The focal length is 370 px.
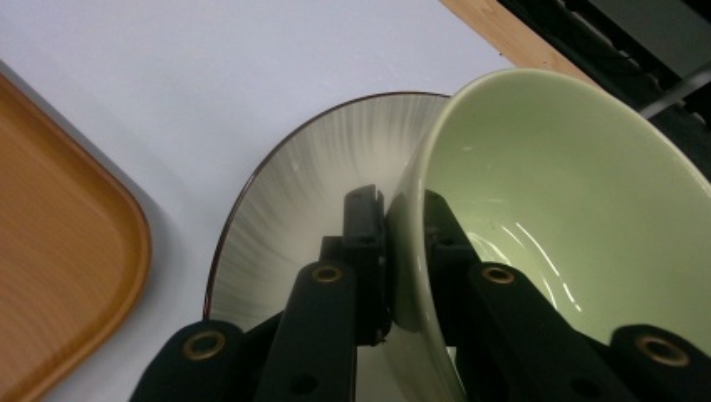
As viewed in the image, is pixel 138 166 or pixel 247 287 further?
pixel 138 166

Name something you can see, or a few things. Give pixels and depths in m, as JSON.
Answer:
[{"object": "green bowl", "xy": [569, 218], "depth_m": 0.172}, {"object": "striped plate", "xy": [311, 193], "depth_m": 0.136}]

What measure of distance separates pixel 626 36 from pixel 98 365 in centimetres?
233.0

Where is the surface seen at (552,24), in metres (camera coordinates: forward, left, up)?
(1.782, -0.973, 0.870)

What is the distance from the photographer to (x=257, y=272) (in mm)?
116

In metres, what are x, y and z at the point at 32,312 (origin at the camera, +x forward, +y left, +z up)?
(0.104, 0.093, -0.032)

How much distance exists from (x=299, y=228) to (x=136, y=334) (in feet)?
0.199

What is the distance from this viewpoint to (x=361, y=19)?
0.714 feet

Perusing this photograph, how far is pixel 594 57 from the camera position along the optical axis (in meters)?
1.803

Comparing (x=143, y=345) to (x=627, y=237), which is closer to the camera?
(x=143, y=345)

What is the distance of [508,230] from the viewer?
181mm

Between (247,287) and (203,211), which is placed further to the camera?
(203,211)

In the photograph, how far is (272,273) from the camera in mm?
121

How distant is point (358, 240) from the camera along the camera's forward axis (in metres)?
0.081

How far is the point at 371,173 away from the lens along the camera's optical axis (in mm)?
154

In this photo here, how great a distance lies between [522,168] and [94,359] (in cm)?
17.9

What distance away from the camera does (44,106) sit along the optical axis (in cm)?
13.3

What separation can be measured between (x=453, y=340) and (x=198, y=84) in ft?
0.482
